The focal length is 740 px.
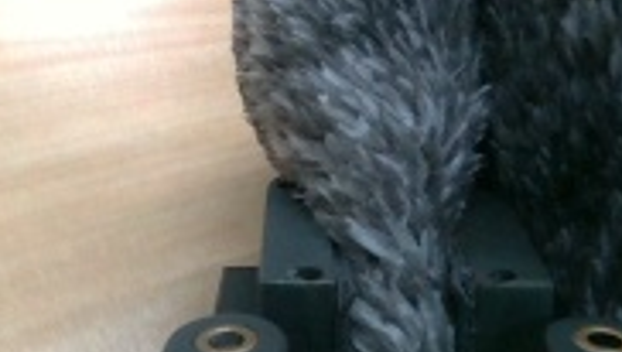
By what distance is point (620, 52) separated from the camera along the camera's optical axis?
9.5 cm

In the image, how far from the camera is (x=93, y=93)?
0.187 m

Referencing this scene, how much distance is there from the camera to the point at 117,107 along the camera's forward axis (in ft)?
0.610

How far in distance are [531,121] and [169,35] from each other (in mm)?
126

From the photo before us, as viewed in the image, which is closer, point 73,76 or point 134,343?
point 134,343

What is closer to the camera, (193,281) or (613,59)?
(613,59)

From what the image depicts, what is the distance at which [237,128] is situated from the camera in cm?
18.9

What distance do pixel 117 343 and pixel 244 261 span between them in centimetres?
3.3

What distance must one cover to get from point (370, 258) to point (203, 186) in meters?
0.092

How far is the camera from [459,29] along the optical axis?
0.360 feet

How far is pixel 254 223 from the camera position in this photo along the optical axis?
17.1 cm

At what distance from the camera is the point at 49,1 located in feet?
0.675

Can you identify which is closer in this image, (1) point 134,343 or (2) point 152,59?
(1) point 134,343

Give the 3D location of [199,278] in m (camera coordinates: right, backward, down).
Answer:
(-0.024, -0.159, 0.022)

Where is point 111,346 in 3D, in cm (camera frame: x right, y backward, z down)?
(-4.0, -14.5, 3.4)

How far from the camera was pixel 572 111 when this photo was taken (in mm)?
100

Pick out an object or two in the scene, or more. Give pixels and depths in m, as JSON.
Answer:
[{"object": "grey cloth", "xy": [398, 346], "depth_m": 0.083}]

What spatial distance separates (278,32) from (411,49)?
0.73 inches
